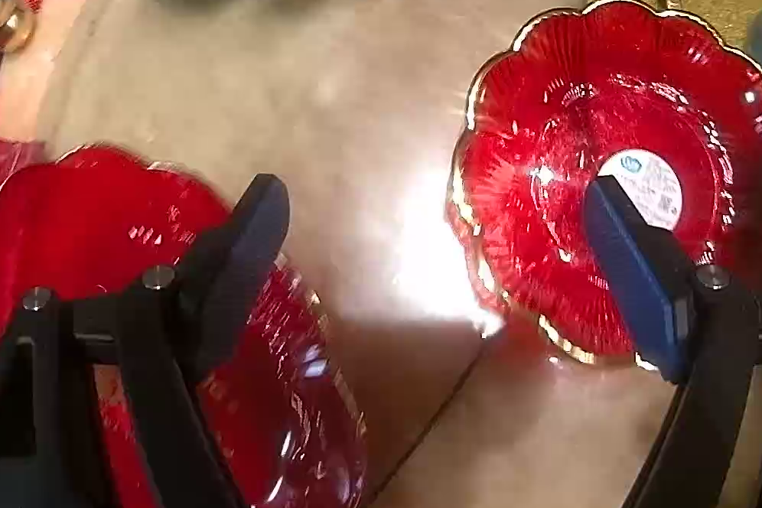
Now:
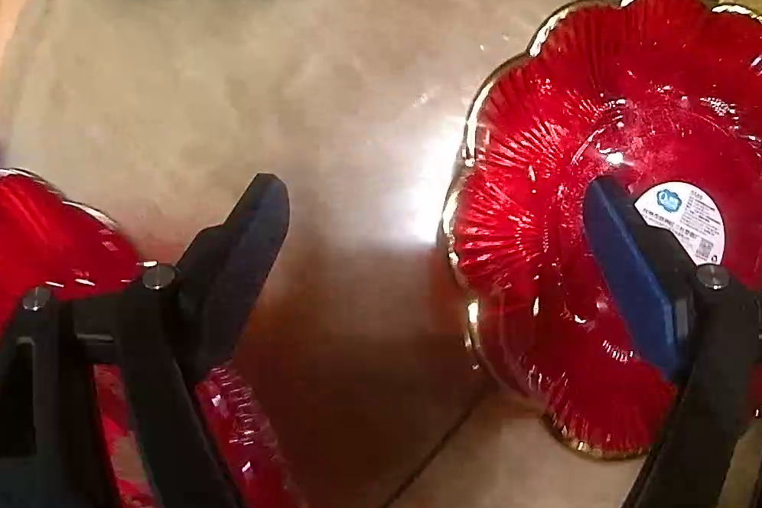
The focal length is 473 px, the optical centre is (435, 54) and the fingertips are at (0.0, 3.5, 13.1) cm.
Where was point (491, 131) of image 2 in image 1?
[482, 117]
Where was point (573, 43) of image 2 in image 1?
[545, 44]
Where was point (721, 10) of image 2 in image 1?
[666, 14]
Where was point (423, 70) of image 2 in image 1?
[427, 77]
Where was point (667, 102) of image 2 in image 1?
[625, 88]
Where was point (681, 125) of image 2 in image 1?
[638, 106]
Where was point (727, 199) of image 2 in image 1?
[681, 163]
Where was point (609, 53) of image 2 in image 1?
[575, 50]
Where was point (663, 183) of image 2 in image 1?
[625, 151]
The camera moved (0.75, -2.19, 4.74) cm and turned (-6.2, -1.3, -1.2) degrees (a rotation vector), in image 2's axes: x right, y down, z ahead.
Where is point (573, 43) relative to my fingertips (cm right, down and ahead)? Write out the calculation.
In image 1: (545, 44)
Lens distortion: small
Corrected for the turn = (545, 44) rotated by (6.2, 1.3, 1.2) degrees = (558, -5)
Disparity in y = -5 - 43 = -48 px
Pixels from centre = -5 - 54 = -59 px
Depth = (focal length * move down - pixels from centre * move ahead) / disparity = (473 * (-2.19) - (-59) * 4.74) / (-48) = (-1035.87 - (-279.66)) / (-48) = -756.21 / (-48) = 15.8 cm
Right of the camera ≈ 4.8 cm
Down from the camera ≈ -0.4 cm
From the fingertips = (right, down, depth) - fingertips = (4.8, -0.4, 15.8) - (0.0, 3.5, 13.1) = (4.8, -3.9, 2.7) cm
Would closing now pinch that exact spot? no
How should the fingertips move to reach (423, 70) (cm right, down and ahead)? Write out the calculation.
In image 1: (427, 77)
Lens distortion: small
Corrected for the turn = (427, 77) rotated by (6.2, 1.3, 1.2) degrees = (438, 26)
Disparity in y = 26 - 70 = -44 px
Pixels from centre = 26 - 54 = -28 px
Depth = (focal length * move down - pixels from centre * move ahead) / disparity = (473 * (-2.19) - (-28) * 4.74) / (-44) = (-1035.87 - (-132.72)) / (-44) = -903.15 / (-44) = 20.5 cm
Right of the camera = (x - centre x) * depth / focal length = (423 - 435) * 20.5 / 473 = -0.5 cm
Down from the camera = (y - centre y) * depth / focal length = (70 - 54) * 20.5 / 473 = 0.7 cm
From the fingertips = (right, down, depth) - fingertips = (-0.5, 0.7, 20.5) - (0.0, 3.5, 13.1) = (-0.5, -2.8, 7.4) cm
Would closing now pinch that exact spot? no
